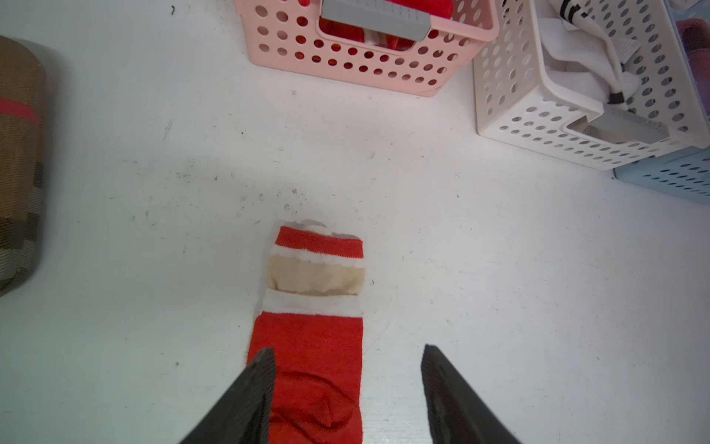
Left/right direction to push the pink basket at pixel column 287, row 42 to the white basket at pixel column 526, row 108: right.
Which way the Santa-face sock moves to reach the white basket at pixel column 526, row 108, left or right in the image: right.
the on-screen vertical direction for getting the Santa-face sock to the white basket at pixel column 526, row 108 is up
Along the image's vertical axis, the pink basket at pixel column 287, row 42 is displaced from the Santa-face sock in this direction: up.
